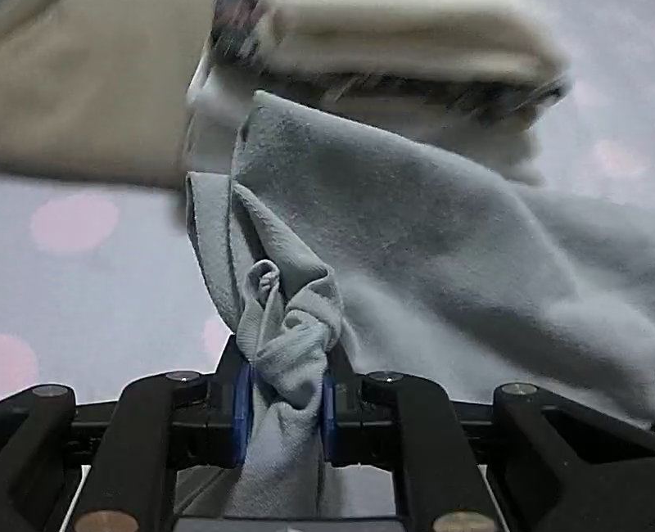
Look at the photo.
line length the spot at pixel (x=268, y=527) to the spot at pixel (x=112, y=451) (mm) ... 27
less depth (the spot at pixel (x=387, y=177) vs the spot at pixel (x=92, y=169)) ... spot at pixel (x=387, y=177)
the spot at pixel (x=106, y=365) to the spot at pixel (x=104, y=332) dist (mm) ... 25
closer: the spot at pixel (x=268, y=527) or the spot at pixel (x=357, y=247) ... spot at pixel (x=268, y=527)
